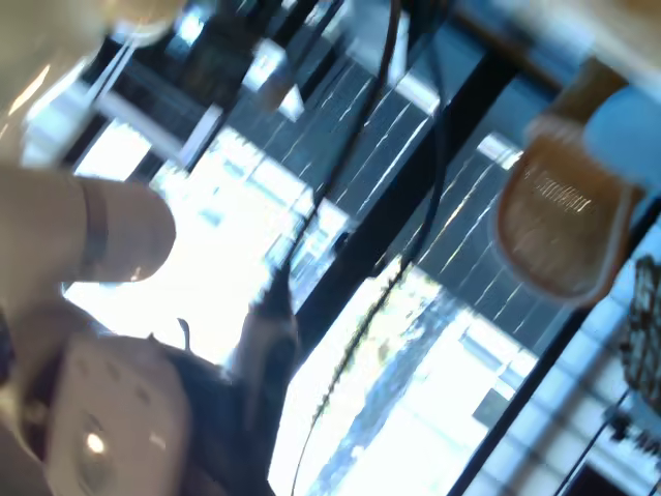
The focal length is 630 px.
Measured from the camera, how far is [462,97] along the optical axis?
2.568 m

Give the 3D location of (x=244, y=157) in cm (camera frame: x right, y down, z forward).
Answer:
(-33.4, -35.0, 245.4)

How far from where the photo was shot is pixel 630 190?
82.77 inches

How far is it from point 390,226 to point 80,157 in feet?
4.014

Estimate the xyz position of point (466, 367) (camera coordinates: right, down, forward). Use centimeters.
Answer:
(54.8, 48.1, 255.3)

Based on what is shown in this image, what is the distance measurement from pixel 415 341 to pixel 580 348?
0.627 metres

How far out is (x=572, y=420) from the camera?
7.869 ft

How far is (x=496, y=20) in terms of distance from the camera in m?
2.525

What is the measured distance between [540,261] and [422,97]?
78.6cm

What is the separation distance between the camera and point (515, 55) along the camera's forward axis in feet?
8.351

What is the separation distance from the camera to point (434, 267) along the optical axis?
269.3 centimetres

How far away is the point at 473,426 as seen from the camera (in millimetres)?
2534

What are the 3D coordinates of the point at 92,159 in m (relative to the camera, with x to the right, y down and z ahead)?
(-0.895, -0.331, 2.385)

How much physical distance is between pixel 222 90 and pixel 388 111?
72.5 centimetres

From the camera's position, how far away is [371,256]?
2.551 meters

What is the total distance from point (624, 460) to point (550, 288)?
2.245ft

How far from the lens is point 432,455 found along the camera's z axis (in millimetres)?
2554

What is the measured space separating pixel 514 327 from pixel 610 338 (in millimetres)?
375
